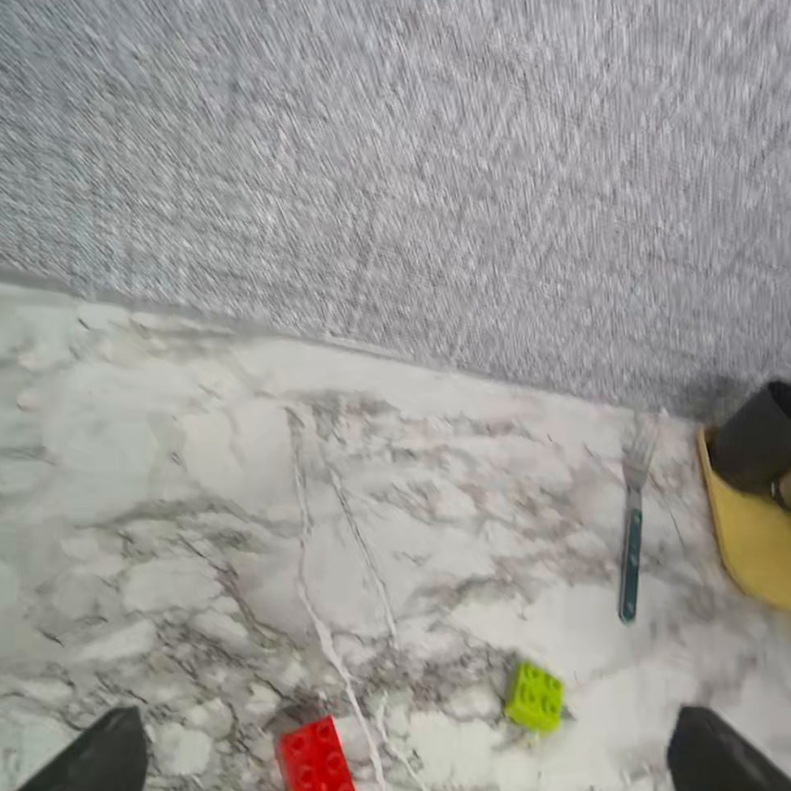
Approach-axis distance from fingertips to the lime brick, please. The lime brick: 17.5 cm.
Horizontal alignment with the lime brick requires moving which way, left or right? The answer is right.
